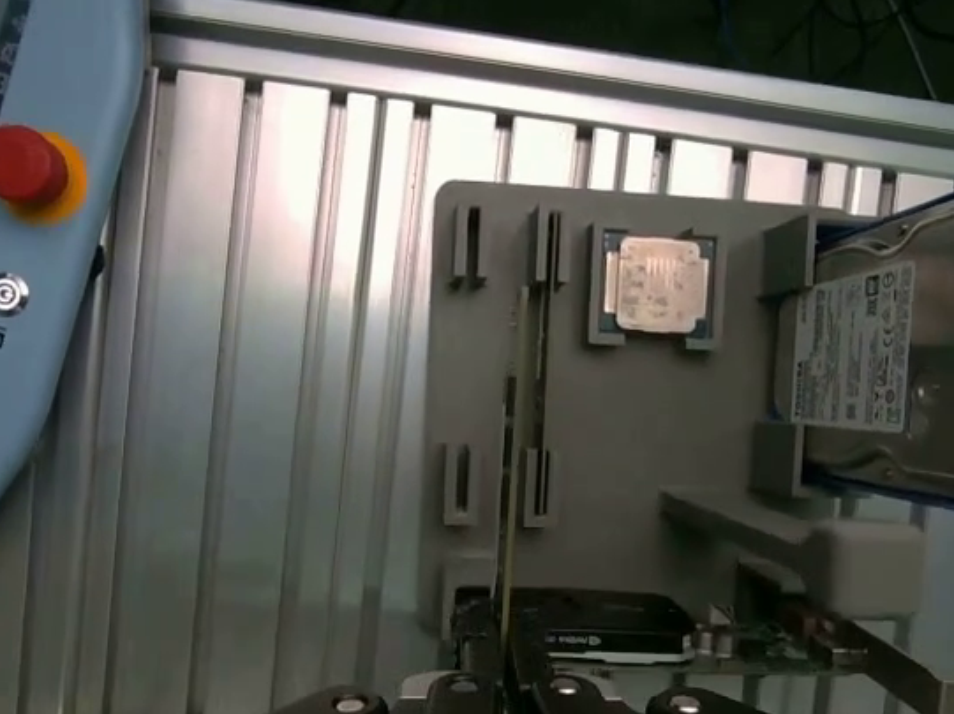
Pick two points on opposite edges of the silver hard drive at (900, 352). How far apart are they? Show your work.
Real size ~ 10.3 cm
Opposite edges: (900, 217), (900, 494)
Size in pixels = 494 - 217 = 277 px
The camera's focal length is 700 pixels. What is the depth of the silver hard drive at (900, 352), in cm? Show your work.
Depth = focal length * real size / size in pixels = 700 * 10.3 / 277 = 26.0 cm
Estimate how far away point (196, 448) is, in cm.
32.6
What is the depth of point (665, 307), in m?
0.320
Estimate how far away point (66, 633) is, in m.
0.325
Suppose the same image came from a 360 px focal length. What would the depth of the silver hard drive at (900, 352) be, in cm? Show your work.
Depth = focal length * real size / size in pixels = 360 * 10.3 / 277 = 13.4 cm
